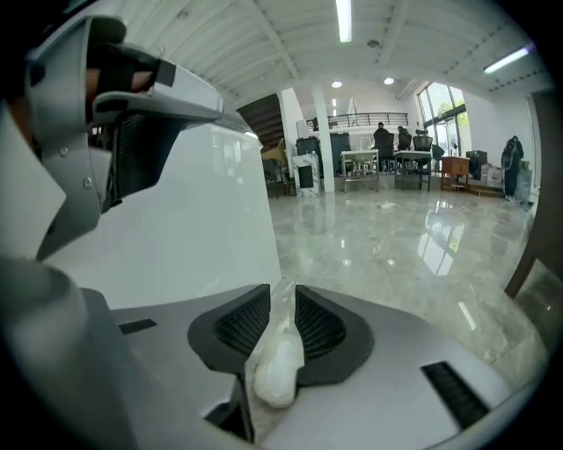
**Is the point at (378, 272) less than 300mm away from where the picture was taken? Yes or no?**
No.

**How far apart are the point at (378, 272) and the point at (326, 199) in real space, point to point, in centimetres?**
171.3cm.

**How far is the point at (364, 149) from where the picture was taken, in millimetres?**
2369mm.

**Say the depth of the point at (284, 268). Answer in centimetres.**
64.7cm.

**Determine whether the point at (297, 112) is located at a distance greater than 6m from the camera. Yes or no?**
No.

